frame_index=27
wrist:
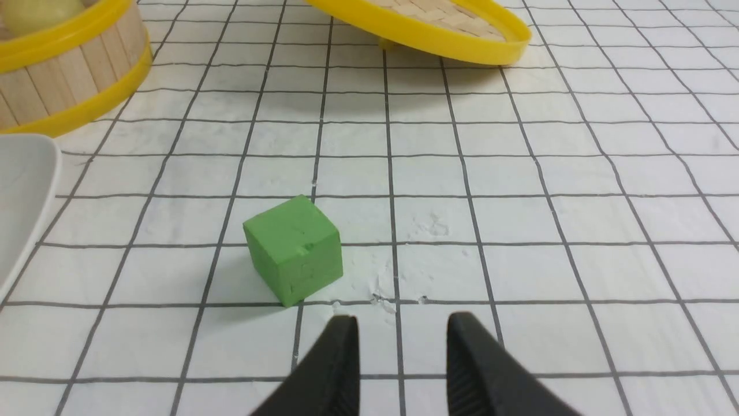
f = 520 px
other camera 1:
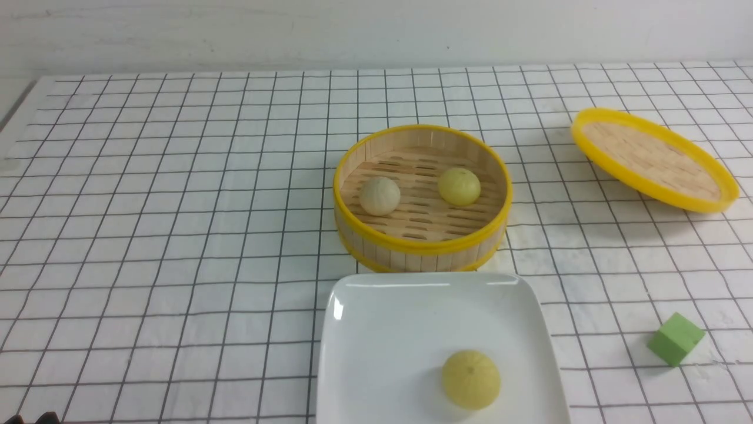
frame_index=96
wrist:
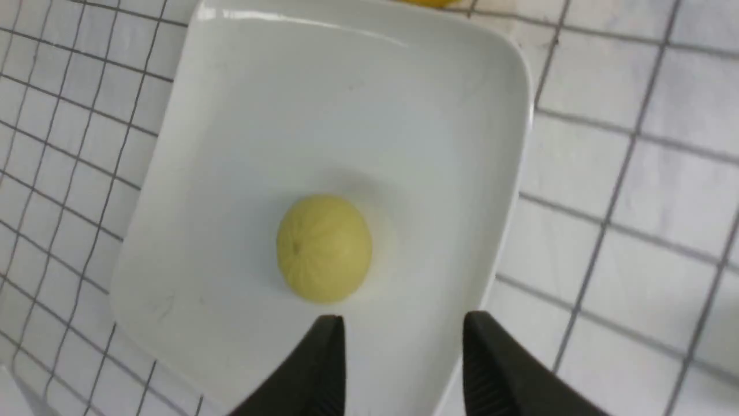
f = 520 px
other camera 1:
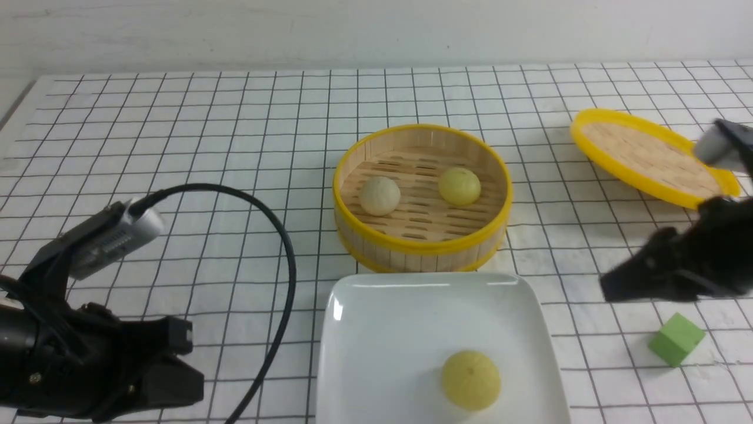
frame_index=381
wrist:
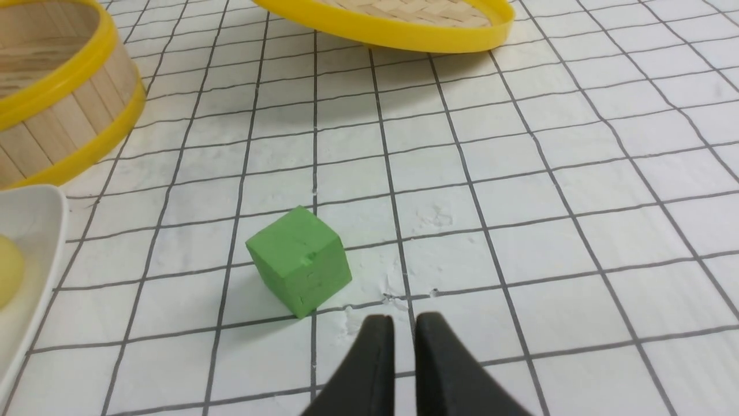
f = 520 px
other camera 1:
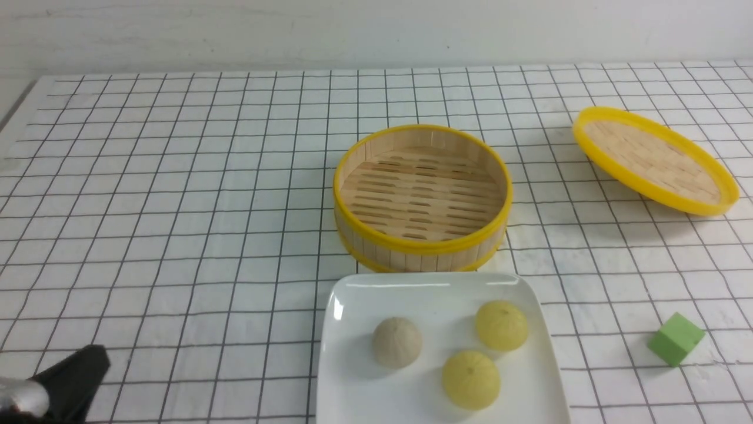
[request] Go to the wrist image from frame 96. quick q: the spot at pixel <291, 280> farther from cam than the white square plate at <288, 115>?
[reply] no
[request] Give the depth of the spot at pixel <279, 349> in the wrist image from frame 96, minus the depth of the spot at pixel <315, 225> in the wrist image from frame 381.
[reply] 5.9cm
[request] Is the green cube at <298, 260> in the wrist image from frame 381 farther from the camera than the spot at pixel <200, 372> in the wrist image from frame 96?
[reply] no
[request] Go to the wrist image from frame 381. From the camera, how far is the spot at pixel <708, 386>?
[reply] 21.6cm
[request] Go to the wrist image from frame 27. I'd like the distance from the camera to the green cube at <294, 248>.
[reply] 24.4cm
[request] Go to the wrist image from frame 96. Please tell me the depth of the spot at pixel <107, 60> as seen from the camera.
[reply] 40.6cm
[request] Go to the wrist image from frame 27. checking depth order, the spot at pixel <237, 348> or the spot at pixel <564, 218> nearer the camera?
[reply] the spot at pixel <237, 348>
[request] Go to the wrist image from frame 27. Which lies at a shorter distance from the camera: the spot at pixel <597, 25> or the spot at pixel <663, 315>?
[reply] the spot at pixel <663, 315>
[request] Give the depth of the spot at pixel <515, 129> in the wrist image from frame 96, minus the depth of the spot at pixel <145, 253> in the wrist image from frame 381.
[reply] -6.1cm
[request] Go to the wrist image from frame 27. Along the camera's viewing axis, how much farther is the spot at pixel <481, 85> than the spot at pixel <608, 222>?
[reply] 11.5cm
